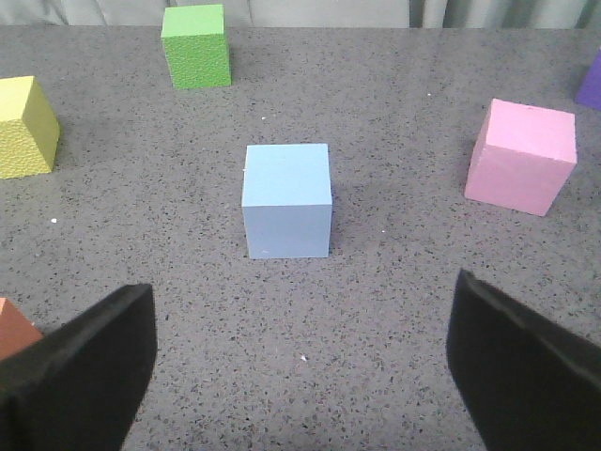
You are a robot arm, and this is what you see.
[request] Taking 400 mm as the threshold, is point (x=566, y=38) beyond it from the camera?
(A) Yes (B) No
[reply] A
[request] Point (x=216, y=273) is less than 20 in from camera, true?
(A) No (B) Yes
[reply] B
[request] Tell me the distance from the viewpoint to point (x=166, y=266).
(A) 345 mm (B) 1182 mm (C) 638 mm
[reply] A
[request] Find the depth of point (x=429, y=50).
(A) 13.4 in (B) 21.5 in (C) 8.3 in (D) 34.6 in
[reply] B
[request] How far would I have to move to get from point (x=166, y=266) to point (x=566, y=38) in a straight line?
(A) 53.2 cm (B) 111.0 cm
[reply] A
